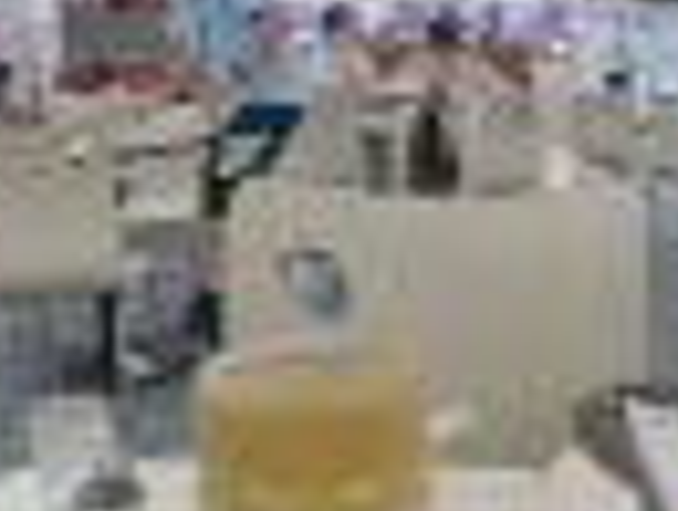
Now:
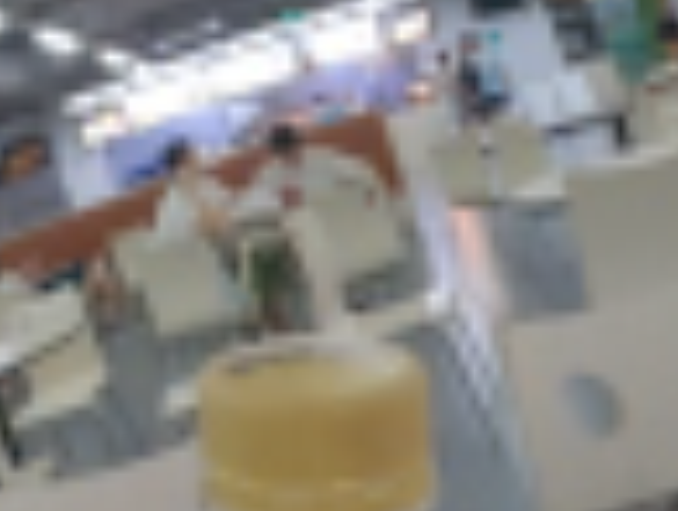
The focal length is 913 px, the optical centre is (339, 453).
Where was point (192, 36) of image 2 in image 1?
out of view
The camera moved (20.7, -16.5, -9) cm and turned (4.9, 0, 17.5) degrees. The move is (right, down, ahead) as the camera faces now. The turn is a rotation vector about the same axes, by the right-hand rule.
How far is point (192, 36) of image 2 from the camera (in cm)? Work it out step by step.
In image 1: out of view, so can't triangulate
Estimated depth ≈ 692.6 cm
